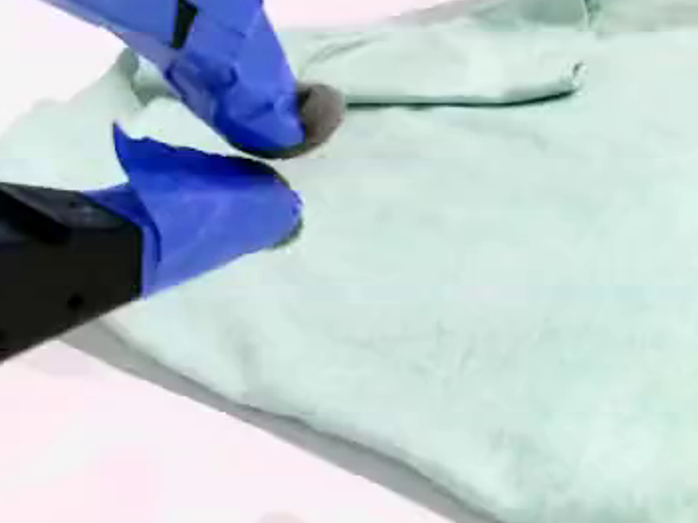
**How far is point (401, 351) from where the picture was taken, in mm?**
176

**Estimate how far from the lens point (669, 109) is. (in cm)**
24.9

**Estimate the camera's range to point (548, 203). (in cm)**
21.6

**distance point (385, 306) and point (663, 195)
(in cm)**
7.7

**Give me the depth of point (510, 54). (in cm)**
31.8

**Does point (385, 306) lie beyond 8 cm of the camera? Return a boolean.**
True

